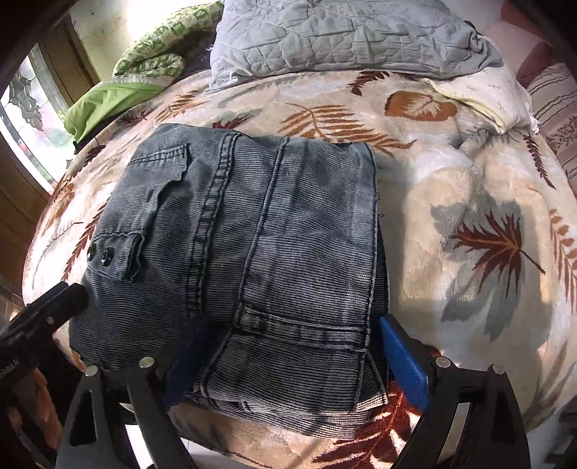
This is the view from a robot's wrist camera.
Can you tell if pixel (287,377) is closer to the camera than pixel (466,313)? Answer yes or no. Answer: yes
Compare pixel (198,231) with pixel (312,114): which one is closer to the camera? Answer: pixel (198,231)
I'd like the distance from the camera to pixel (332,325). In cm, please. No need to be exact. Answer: 10
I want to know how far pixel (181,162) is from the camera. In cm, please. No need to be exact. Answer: 15
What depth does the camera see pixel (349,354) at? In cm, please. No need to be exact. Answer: 9
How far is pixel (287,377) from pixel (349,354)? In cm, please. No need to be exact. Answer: 3
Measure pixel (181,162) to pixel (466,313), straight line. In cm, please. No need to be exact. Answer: 24
